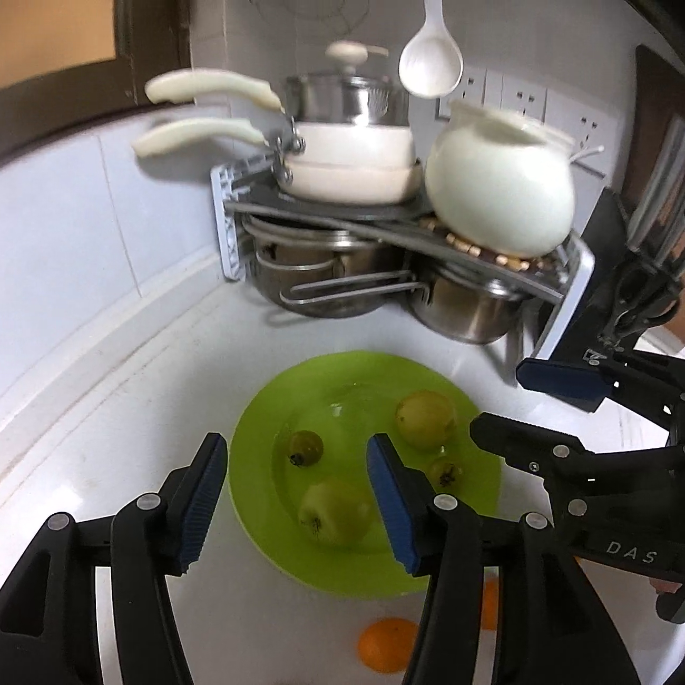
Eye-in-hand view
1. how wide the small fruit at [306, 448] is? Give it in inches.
My estimate is 1.0 in.
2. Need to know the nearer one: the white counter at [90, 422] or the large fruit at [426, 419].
Pretty sure it's the large fruit.
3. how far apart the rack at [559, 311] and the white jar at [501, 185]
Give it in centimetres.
About 12.0 cm.
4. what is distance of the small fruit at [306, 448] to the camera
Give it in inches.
9.2 in, roughly.
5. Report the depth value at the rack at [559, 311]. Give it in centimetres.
Roughly 21.4 cm.
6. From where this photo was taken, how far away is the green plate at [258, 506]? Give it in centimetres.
The depth is 21.0 cm.
